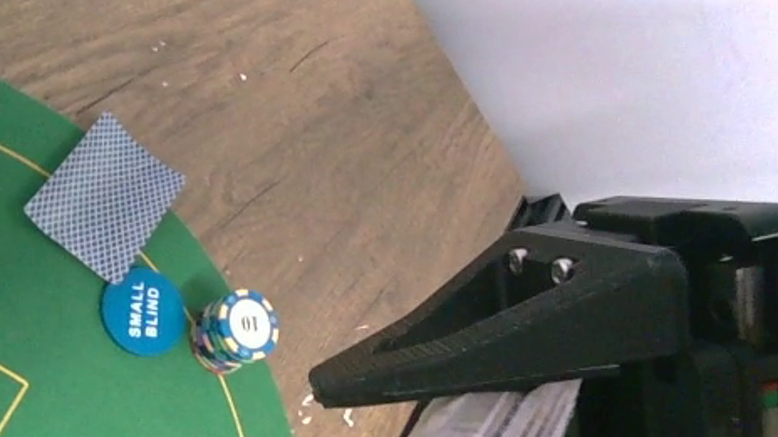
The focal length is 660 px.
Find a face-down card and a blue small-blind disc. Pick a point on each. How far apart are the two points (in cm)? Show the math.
Face-down card: pixel (106, 193), depth ≈ 35.9 cm
Blue small-blind disc: pixel (141, 317), depth ≈ 35.3 cm
Gap across the image ≈ 7.1 cm
Depth gap = 35.9 - 35.3 = 0.6 cm
Distance = √(gap across the image² + depth gap²) = √(7.1² + 0.6²) = 7.1 cm
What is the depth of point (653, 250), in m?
0.133
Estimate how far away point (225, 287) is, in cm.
40.3
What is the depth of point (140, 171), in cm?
37.9
